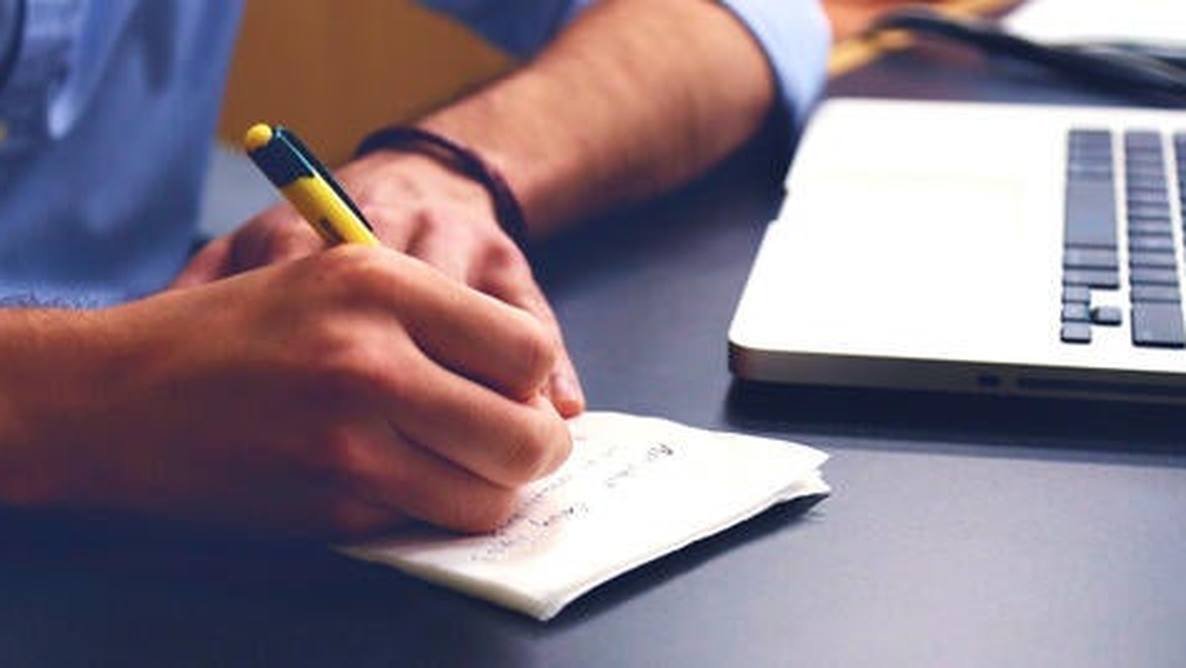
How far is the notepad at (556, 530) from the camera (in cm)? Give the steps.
Edge pixels: (341, 551), (825, 456)
Real size ≈ 14.7 cm
Size in the image = sqrt((825 - 341)^2 + (551 - 456)^2) = 493 px
Focal length ≈ 1840 px
Depth = focal length * real size / size in the image = 1840 * 14.7 / 493 = 54.9 cm
